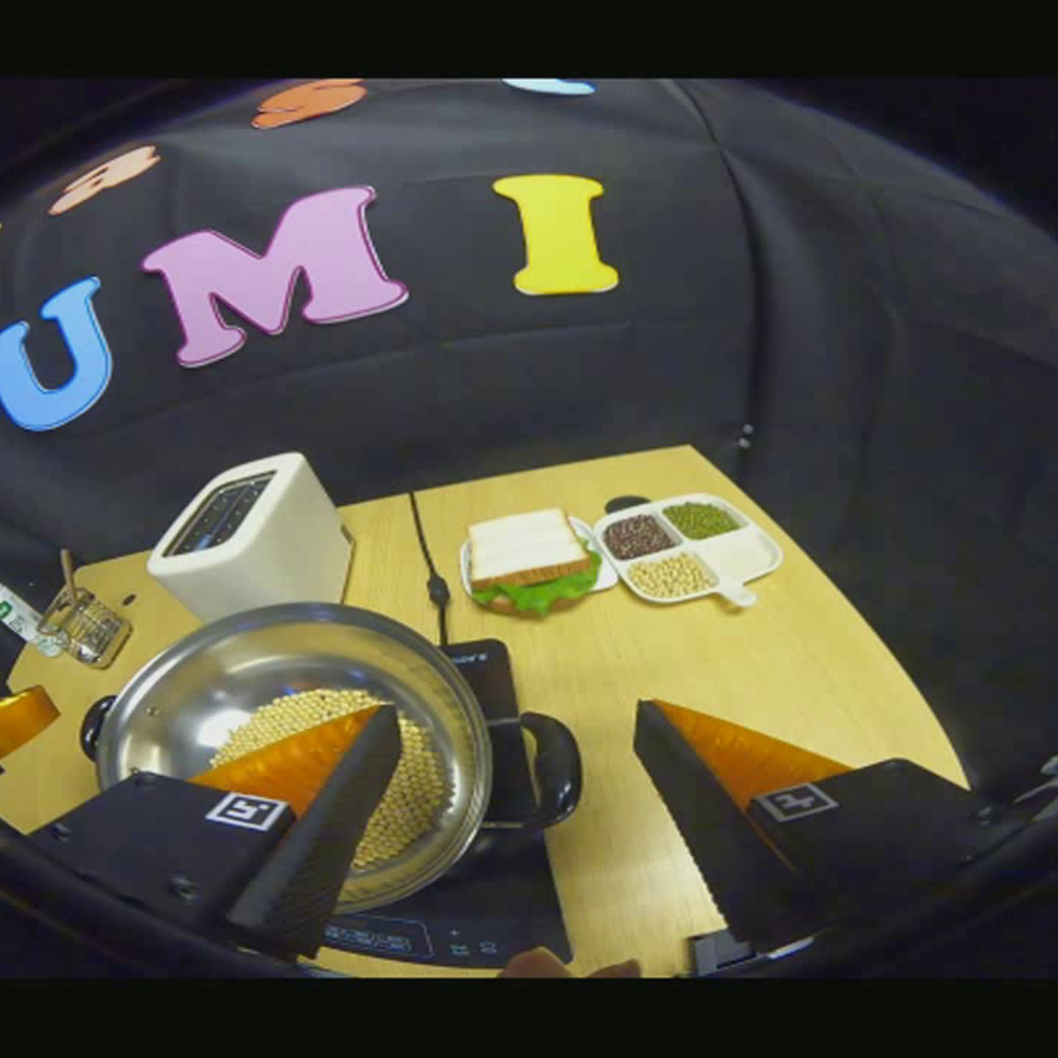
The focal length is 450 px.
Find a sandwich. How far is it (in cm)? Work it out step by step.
Location: (531, 556)
Edges: (470, 576), (596, 551)
Span in the image = sqrt((596 - 470)^2 + (576 - 551)^2) = 128 px
Actual span: about 10.6 cm
Distance from the camera = focal length * actual span / span in the image = 450 * 10.6 / 128 = 37.3 cm
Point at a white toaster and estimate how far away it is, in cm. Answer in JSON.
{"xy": [250, 553], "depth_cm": 28.5}
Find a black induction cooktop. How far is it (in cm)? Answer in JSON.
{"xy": [504, 886], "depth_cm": 17.4}
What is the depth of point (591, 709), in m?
0.291
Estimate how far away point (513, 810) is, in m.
0.212
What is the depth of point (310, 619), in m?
0.255
